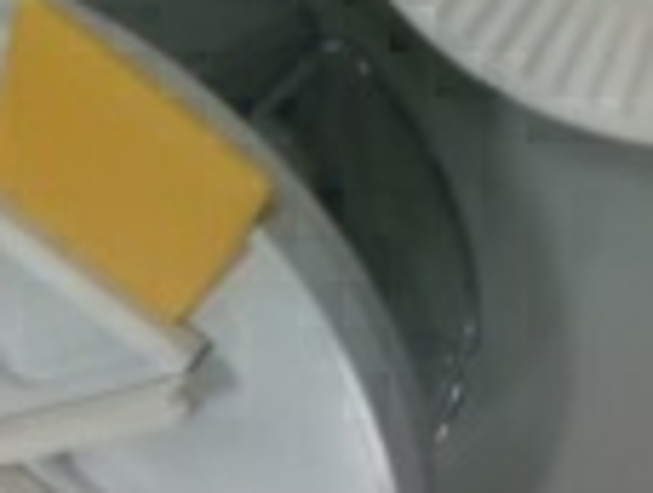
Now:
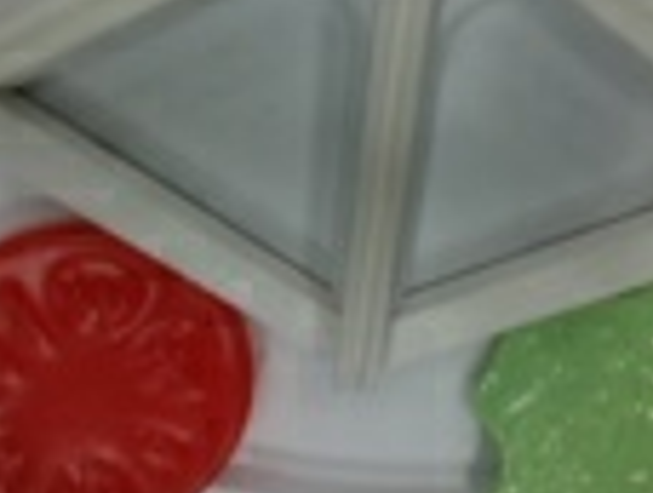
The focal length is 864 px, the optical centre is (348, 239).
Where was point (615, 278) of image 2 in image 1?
out of view
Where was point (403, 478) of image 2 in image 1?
out of view
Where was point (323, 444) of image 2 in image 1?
out of view
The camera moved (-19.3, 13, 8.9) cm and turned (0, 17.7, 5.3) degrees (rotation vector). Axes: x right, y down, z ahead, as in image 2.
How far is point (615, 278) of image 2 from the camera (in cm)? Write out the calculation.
Match in image 1: out of view, so can't triangulate
Depth ≈ 15.8 cm
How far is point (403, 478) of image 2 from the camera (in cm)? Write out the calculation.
Match in image 1: out of view, so can't triangulate
Depth ≈ 19.0 cm
